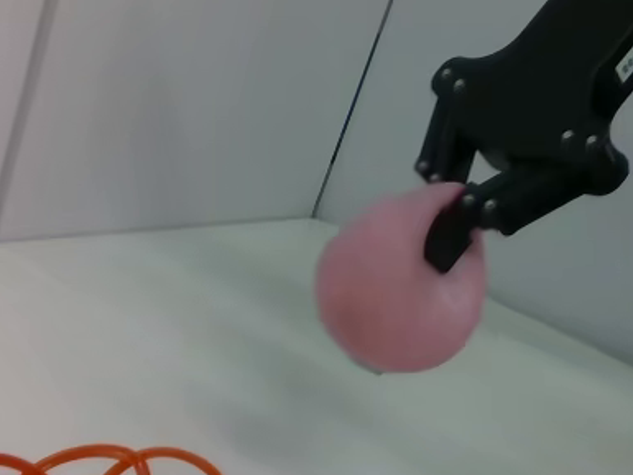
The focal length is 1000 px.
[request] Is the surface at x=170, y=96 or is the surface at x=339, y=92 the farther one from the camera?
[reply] surface at x=339, y=92
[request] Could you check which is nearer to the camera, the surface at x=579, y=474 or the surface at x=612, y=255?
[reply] surface at x=579, y=474
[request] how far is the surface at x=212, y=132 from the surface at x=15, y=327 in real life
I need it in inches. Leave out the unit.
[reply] 11.5
